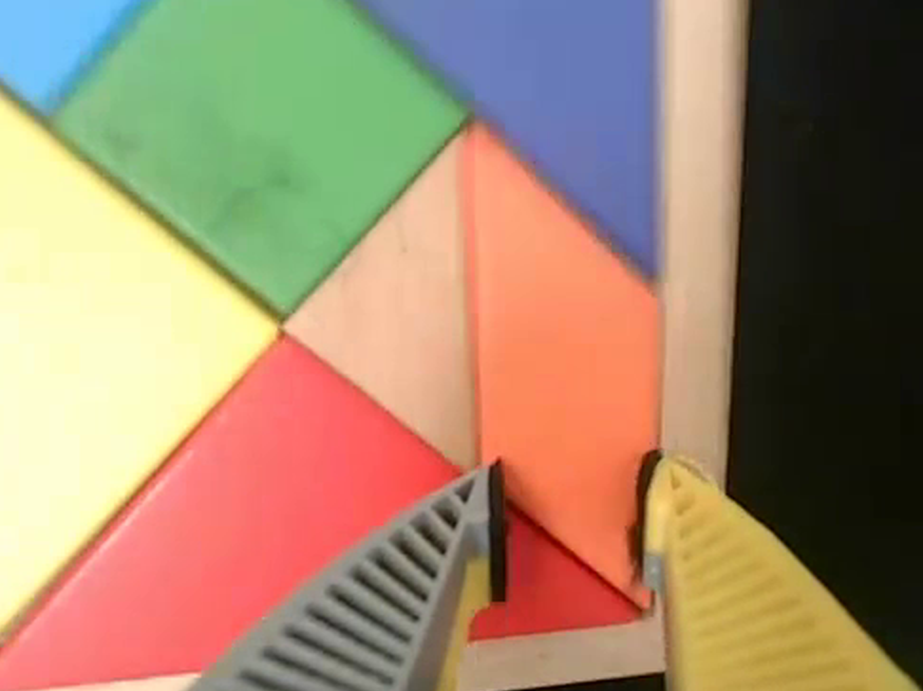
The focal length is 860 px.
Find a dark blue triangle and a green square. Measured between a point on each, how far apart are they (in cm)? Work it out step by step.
Dark blue triangle: at (530, 33), depth ≈ 11.0 cm
Green square: at (253, 118), depth ≈ 10.8 cm
Gap across the image ≈ 3.6 cm
Depth gap = 11.0 - 10.8 = 0.2 cm
Distance = √(gap across the image² + depth gap²) = √(3.6² + 0.2²) = 3.6 cm
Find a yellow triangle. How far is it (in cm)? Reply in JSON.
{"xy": [73, 317], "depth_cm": 11.1}
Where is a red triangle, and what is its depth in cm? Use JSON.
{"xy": [245, 517], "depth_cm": 12.2}
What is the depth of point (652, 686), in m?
0.14
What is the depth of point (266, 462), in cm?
12.1
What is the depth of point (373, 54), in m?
0.11
